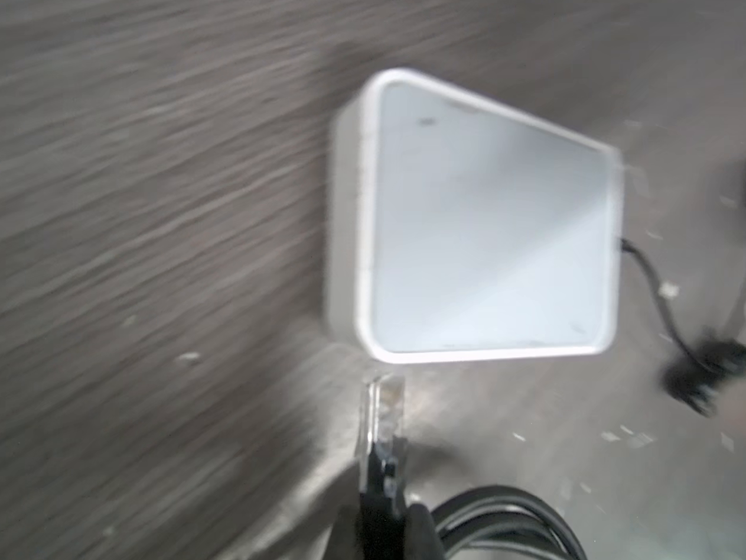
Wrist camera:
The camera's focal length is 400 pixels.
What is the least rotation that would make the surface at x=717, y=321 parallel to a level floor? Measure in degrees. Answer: 0 degrees
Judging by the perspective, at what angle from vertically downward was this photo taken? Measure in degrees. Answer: 28 degrees
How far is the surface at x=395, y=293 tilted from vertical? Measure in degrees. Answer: 89 degrees
